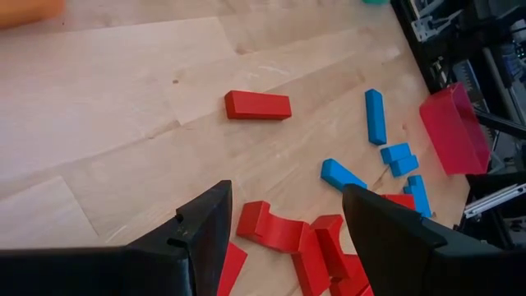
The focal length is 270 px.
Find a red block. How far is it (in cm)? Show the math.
Location: (249, 105)
Edges: (257, 118), (258, 92)
Span in the image = √((258 - 257)² + (118 - 92)²) = 26 px
Real span ≈ 2.7 cm
Distance = focal length × real span / span in the image = 270 × 2.7 / 26 = 28.0 cm
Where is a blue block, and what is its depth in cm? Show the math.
Location: (337, 175)
Edges: (335, 187), (348, 170)
Span in the image = √((348 - 335)² + (187 - 170)²) = 21 px
Real span ≈ 2.8 cm
Distance = focal length × real span / span in the image = 270 × 2.8 / 21 = 36.0 cm
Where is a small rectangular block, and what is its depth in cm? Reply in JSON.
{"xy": [393, 153], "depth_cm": 43.3}
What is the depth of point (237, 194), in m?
0.252
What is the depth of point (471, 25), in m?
0.550
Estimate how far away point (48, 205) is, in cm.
16.7
